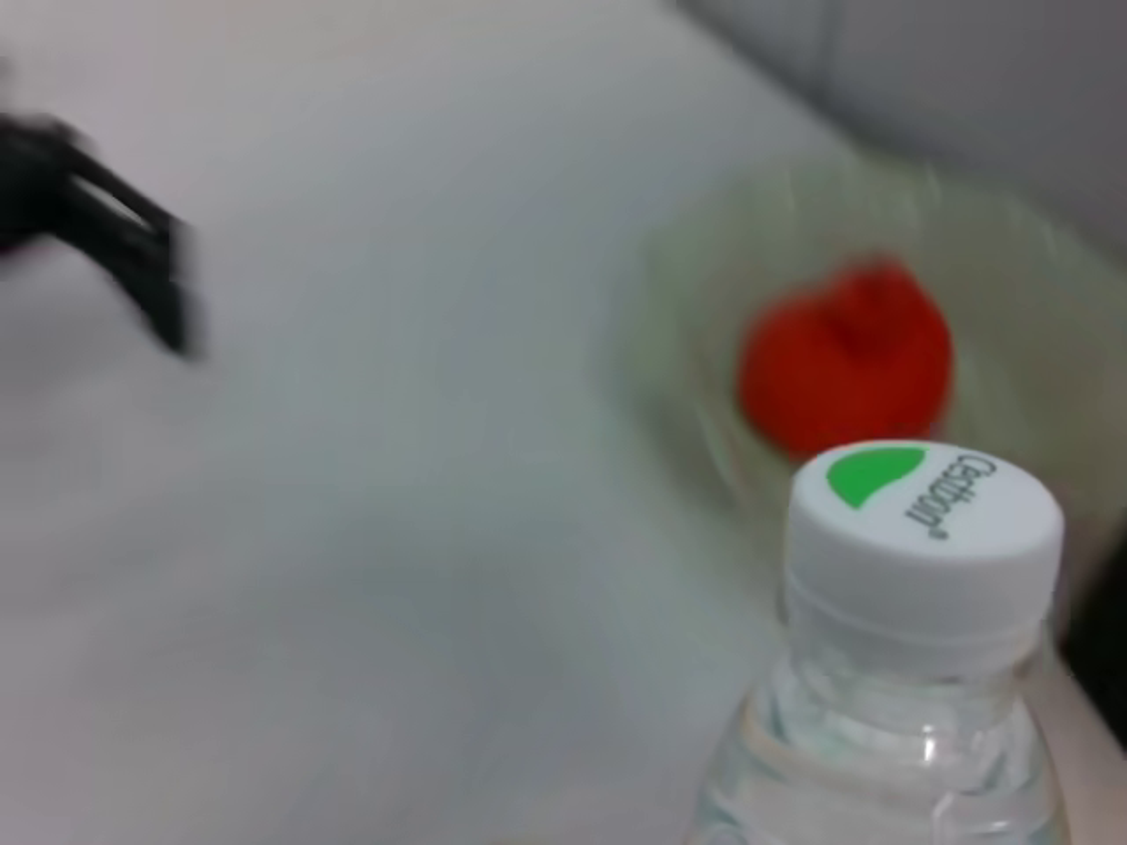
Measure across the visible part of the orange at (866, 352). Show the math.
Actual size ≈ 8.8 cm
Edge pixels: (735, 378), (949, 337)
Size in pixels = √((949 - 735)² + (378 - 337)²) = 218 px
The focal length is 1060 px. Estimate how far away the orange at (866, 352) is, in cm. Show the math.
Depth = focal length × actual size / size in pixels = 1060 × 8.8 / 218 = 42.8 cm
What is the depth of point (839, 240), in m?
0.516
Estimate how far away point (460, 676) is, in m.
0.370
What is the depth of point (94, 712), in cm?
35.8
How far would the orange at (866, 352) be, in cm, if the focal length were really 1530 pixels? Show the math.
Depth = focal length × actual size / size in pixels = 1530 × 8.8 / 218 = 61.8 cm
